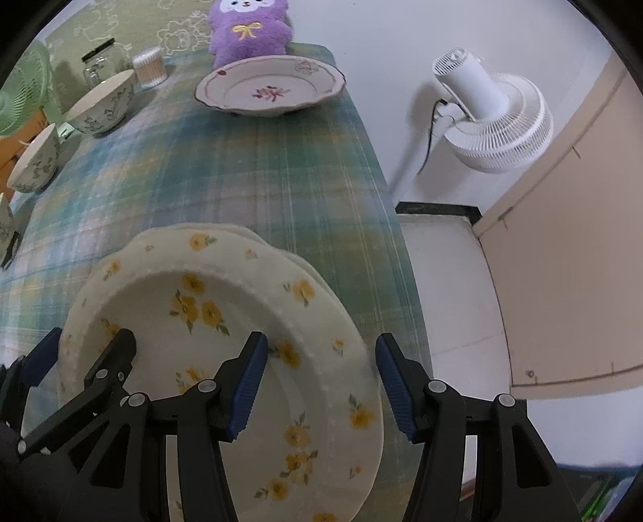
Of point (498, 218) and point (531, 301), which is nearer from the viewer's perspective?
point (531, 301)

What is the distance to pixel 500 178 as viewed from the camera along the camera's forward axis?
79.5 centimetres

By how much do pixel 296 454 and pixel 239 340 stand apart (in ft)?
0.236

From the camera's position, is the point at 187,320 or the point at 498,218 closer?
the point at 187,320

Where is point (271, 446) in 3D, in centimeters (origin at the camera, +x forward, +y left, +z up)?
(11.3, 2.7, -9.5)

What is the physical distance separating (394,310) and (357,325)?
0.028m

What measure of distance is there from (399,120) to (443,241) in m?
0.651

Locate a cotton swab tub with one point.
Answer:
(149, 66)

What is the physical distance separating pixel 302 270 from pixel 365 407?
0.240 feet

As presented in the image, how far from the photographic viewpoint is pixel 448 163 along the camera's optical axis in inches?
30.04

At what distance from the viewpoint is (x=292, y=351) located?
11.6 centimetres

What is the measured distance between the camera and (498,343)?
35.45 inches

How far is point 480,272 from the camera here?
3.332 feet

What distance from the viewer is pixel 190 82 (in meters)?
0.266

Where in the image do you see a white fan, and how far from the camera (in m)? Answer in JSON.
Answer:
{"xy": [494, 120], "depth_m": 0.330}

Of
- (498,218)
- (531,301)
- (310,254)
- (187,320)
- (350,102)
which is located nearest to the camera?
(187,320)

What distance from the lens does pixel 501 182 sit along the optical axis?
0.810 m

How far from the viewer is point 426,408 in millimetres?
68

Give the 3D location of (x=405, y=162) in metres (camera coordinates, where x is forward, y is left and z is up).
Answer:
(0.756, -0.296, 0.388)
